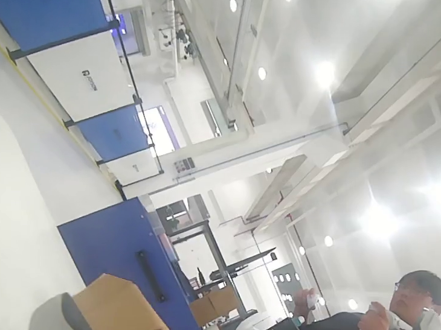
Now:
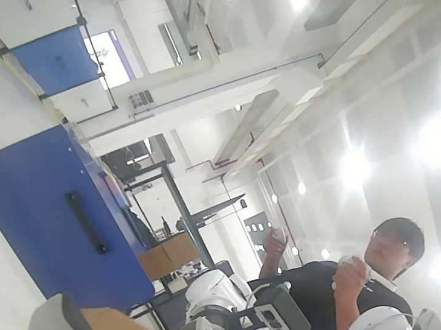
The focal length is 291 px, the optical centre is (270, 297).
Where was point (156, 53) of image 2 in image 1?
[198, 125]
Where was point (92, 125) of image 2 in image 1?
[140, 187]
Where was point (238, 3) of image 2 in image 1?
[271, 82]
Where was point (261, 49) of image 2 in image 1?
[292, 120]
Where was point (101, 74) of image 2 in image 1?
[151, 144]
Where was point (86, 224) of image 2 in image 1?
[150, 277]
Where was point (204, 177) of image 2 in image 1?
[236, 231]
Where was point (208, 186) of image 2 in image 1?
[239, 239]
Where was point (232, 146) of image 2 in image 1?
[262, 203]
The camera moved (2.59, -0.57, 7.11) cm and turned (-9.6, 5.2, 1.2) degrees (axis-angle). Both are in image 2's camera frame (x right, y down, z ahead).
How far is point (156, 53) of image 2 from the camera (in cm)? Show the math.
Match in image 1: (198, 125)
Lens distortion: too large to triangulate
Depth by eye ~ 593.1 cm
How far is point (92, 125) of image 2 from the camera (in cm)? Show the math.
Match in image 1: (140, 187)
Lens distortion: too large to triangulate
Depth by eye ~ 563.9 cm
